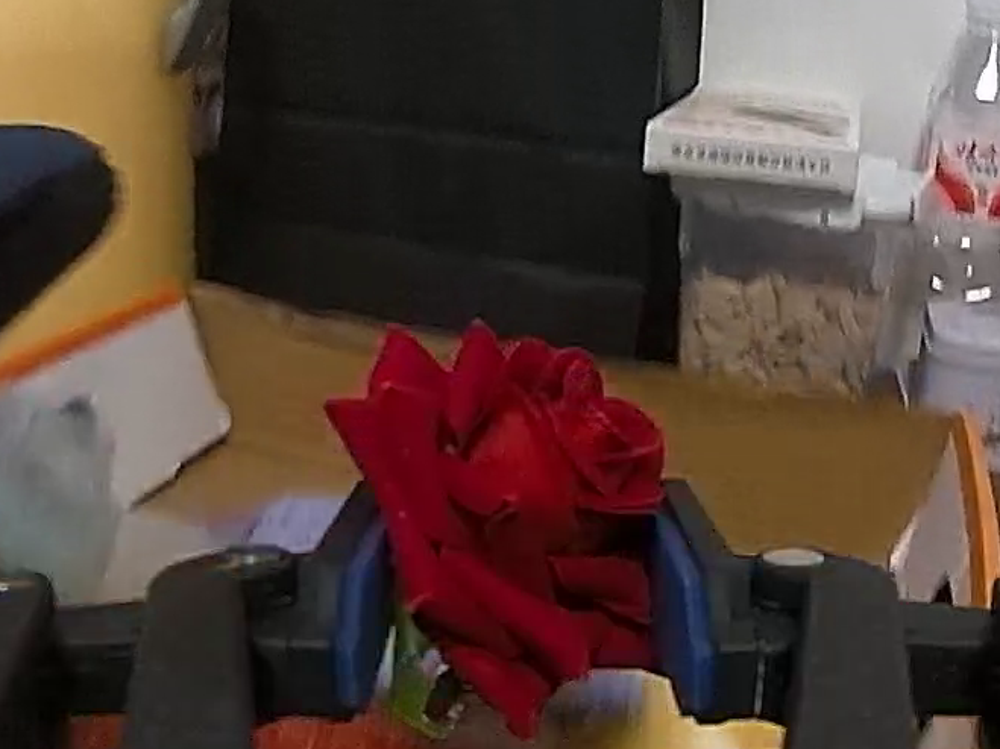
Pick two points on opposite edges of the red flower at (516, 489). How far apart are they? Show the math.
Real size ≈ 4.2 cm
Endpoints: (445, 369), (620, 665)
Apparent size = √((620 - 445)² + (665 - 369)²) = 344 px
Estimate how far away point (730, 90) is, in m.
0.635
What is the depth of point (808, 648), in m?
0.082
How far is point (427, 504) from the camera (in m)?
0.123
